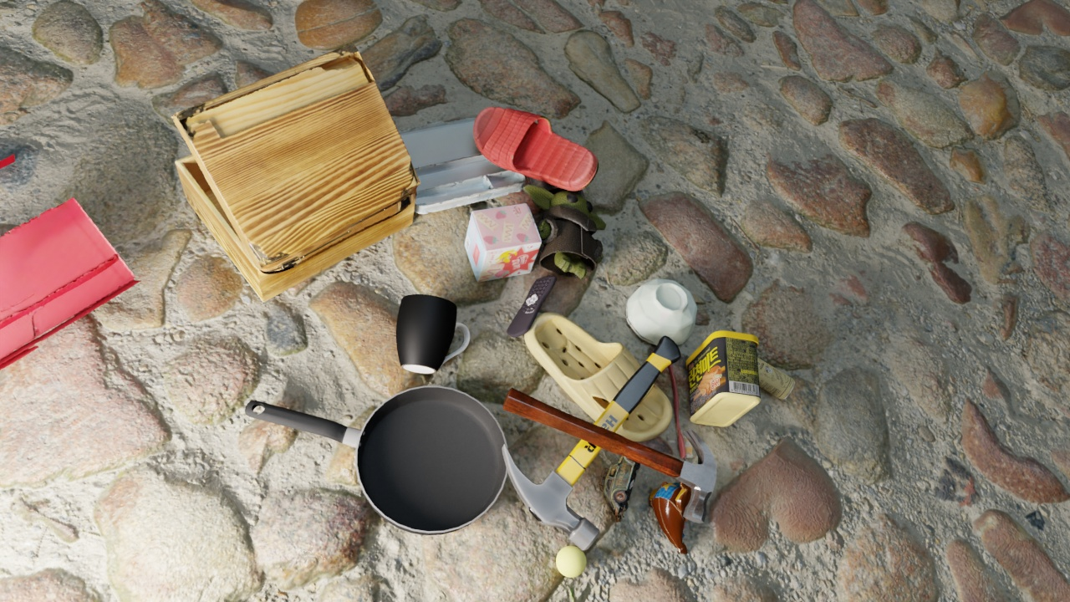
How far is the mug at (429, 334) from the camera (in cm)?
112.1
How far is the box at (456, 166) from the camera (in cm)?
131.8
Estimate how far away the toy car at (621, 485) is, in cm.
107.9
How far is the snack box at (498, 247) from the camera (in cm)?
121.2
